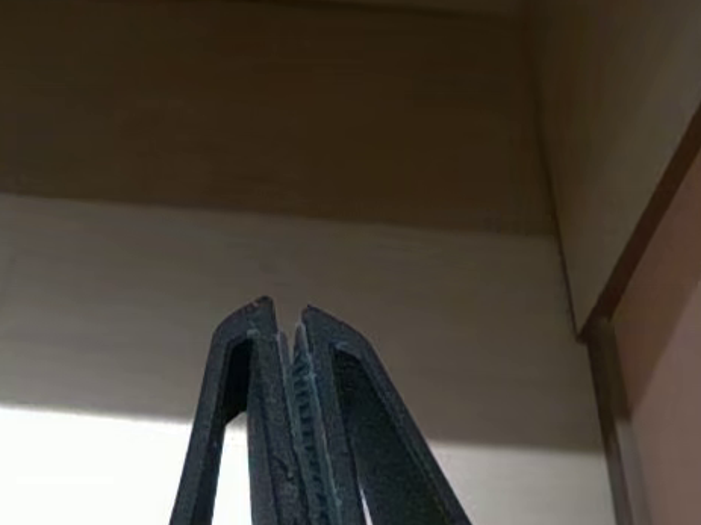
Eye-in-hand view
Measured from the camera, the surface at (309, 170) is 109.4 cm away.
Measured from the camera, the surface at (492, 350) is 95.6 cm away.
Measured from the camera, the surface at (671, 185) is 83.1 cm away.
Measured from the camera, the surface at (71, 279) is 94.5 cm away.
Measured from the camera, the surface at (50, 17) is 122.1 cm away.
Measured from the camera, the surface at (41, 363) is 87.2 cm away.
